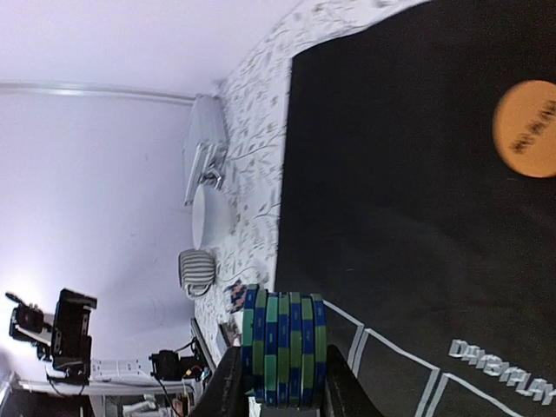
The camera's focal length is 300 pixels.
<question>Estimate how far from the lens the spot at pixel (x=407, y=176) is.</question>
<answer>0.187 m</answer>
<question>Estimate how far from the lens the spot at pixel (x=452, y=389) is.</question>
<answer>0.135 m</answer>
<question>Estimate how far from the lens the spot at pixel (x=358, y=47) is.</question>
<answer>0.227 m</answer>
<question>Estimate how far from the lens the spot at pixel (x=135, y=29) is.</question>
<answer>0.432 m</answer>
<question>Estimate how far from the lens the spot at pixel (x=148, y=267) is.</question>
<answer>0.883 m</answer>
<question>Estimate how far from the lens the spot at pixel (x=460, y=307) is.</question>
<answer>0.142 m</answer>
